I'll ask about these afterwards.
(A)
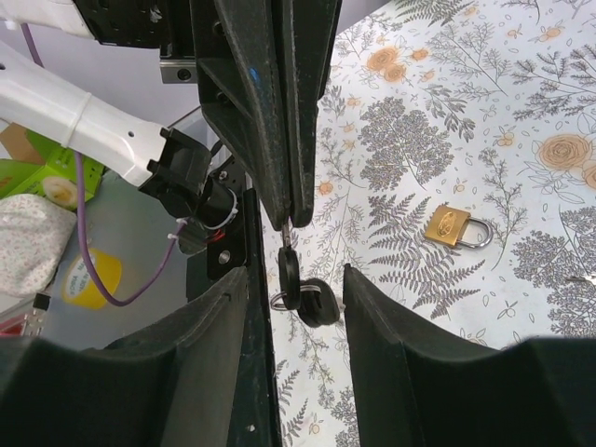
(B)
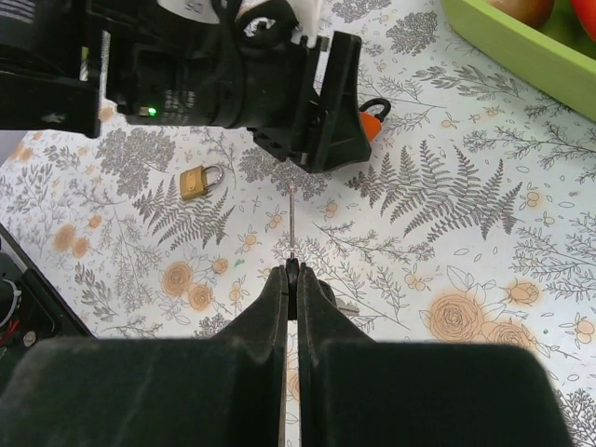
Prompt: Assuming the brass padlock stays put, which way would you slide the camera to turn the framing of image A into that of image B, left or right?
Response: right

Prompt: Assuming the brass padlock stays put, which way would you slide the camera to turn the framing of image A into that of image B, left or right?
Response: right

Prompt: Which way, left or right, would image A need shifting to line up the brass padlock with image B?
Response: left

